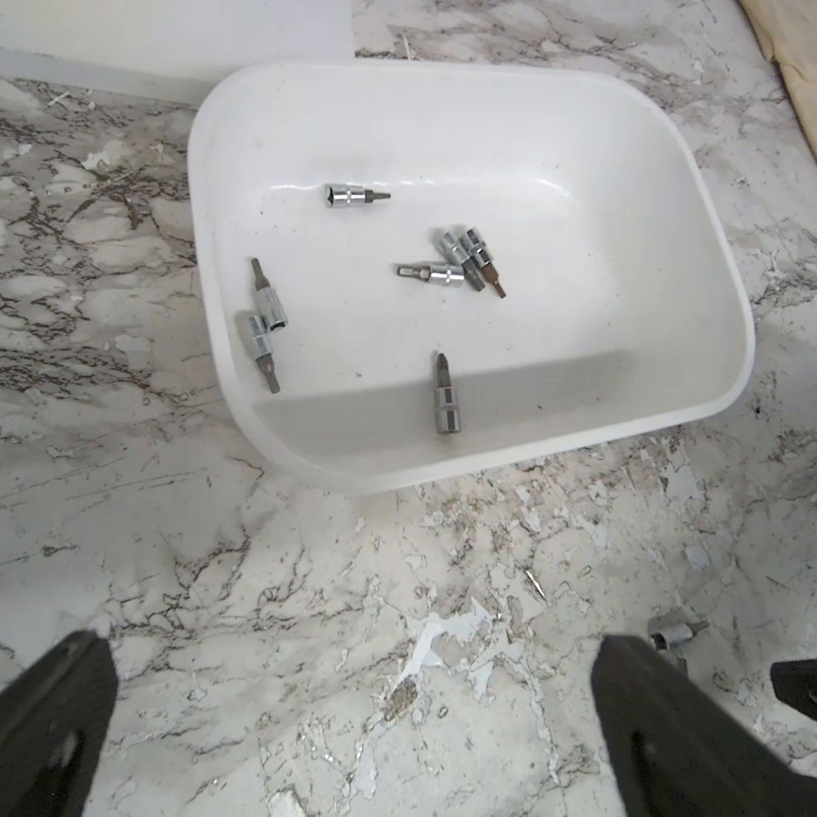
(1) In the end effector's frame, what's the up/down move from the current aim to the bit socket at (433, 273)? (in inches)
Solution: up: 0.3
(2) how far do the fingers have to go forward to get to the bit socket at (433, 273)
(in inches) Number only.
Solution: 7.7
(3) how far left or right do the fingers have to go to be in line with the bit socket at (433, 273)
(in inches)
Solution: right: 1.7
